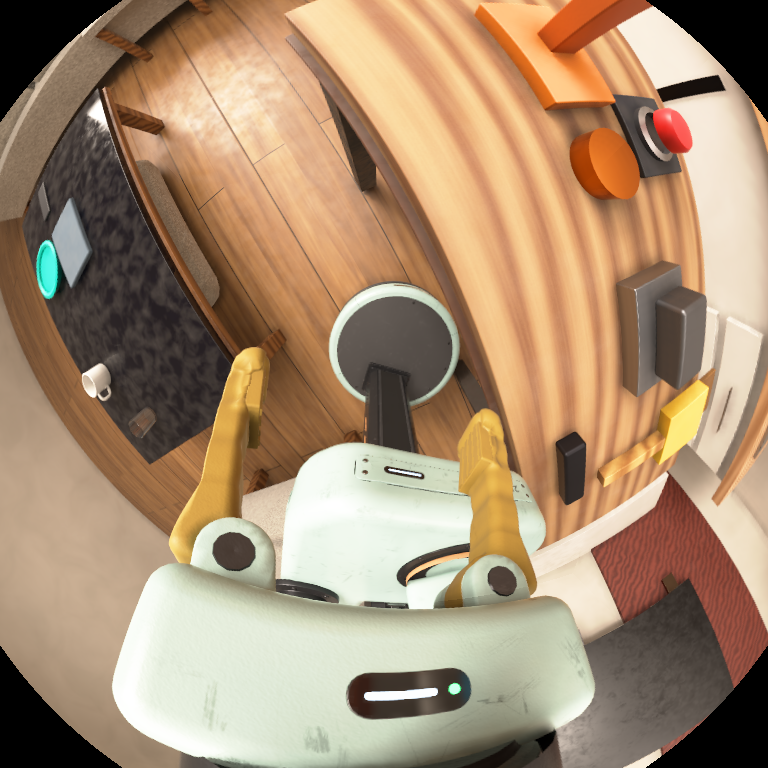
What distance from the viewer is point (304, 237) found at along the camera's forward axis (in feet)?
2.857

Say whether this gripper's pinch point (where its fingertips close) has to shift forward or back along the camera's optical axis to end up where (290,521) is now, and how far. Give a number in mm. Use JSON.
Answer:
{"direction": "forward", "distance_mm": 57}

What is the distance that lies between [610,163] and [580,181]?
38 millimetres

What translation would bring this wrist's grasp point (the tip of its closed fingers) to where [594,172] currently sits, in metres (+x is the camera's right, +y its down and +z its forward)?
(0.182, -0.186, 0.003)

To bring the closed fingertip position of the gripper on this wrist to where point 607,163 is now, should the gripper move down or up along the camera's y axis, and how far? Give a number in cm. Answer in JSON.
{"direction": "up", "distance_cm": 19.7}

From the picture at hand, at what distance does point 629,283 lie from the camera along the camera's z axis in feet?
0.637

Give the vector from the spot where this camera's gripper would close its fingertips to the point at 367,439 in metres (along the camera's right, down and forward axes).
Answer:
(-0.030, 0.110, 0.462)

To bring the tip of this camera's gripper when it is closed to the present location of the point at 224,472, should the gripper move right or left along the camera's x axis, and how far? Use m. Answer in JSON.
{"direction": "left", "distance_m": 0.036}

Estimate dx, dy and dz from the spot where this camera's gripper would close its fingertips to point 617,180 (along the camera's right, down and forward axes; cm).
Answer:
(20.9, -18.7, 0.0)

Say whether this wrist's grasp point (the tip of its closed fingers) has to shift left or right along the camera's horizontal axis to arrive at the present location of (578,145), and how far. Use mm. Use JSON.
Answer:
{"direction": "right", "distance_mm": 176}

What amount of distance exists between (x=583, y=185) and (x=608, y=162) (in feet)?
0.122

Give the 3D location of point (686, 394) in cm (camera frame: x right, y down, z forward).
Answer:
(50.1, 1.7, 26.7)

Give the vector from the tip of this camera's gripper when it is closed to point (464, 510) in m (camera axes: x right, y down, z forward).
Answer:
(0.069, 0.089, 0.061)

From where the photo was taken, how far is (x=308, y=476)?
21.6 centimetres

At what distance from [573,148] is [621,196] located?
0.060 meters

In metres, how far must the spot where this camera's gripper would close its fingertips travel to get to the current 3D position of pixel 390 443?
0.458

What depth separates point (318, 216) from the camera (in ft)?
2.748

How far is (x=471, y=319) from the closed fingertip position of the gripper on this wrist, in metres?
0.152

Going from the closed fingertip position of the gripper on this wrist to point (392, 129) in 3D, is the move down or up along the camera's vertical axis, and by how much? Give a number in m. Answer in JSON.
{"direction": "up", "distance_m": 0.208}

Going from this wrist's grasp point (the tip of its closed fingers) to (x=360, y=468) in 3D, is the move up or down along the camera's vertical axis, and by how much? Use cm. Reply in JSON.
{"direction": "down", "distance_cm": 5.4}
